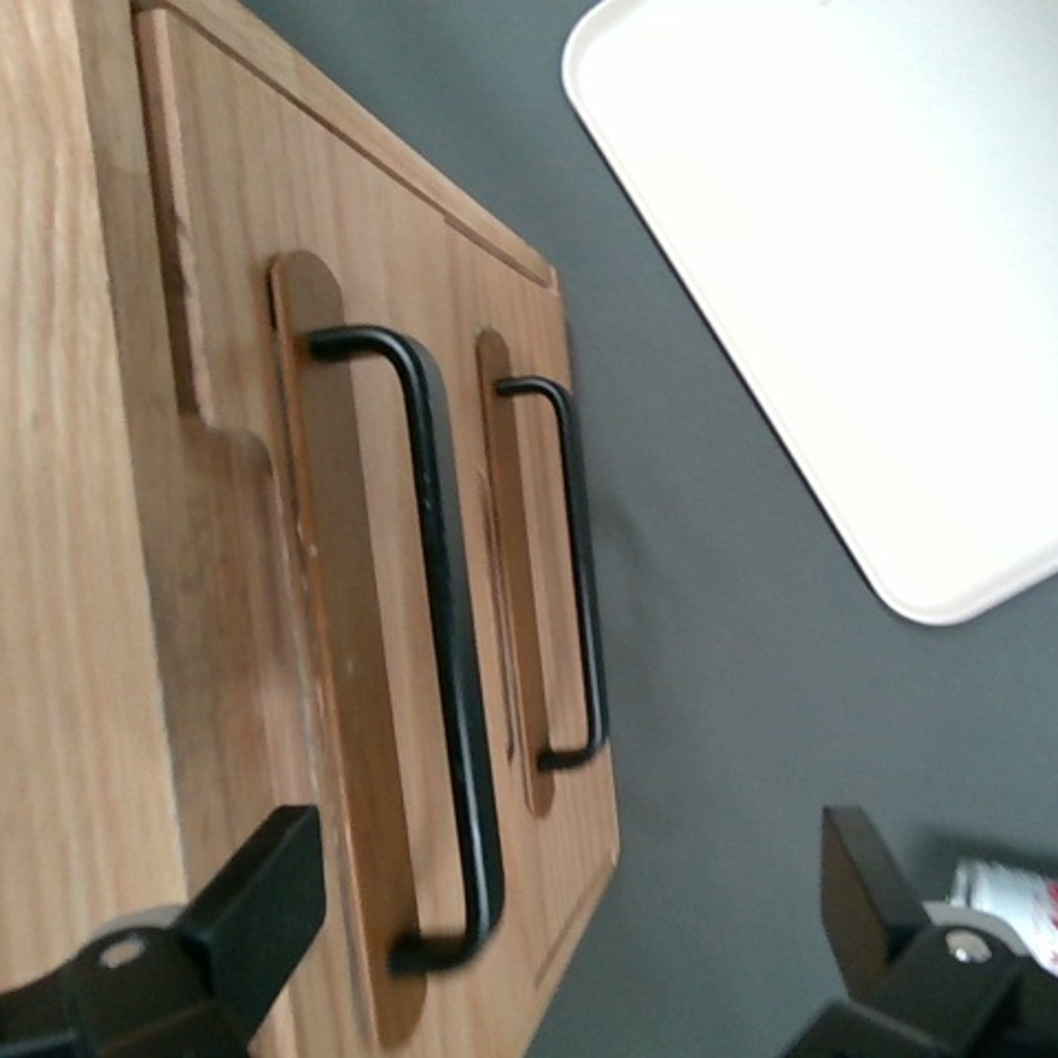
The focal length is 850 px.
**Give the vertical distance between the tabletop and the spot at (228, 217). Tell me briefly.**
It's 0.294m up.

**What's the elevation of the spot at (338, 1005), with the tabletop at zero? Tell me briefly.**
It's 0.299m up.

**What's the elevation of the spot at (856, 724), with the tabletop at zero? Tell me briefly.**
It's 0.000m up.

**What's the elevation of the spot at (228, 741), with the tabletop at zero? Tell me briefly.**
It's 0.318m up.

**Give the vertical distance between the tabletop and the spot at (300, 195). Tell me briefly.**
Its height is 0.262m.

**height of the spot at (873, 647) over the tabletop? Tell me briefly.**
It's 0.000m up.

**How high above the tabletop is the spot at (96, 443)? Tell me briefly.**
It's 0.331m up.

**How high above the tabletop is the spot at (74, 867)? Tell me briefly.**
It's 0.332m up.

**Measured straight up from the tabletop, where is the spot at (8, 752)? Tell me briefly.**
Its height is 0.330m.

